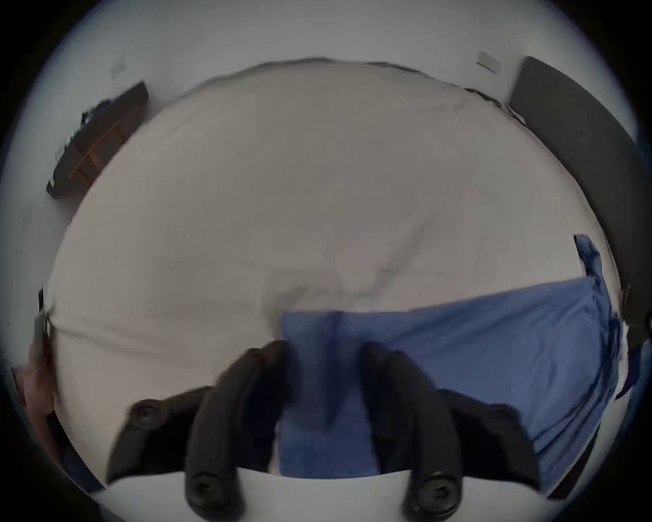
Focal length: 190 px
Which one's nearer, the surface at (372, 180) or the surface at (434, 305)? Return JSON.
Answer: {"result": "surface at (434, 305)"}
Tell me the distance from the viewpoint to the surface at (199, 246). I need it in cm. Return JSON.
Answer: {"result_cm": 13.5}
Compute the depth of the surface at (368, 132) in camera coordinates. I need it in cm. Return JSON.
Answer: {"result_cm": 20.7}
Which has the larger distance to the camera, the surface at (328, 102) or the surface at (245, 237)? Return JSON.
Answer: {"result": "surface at (328, 102)"}
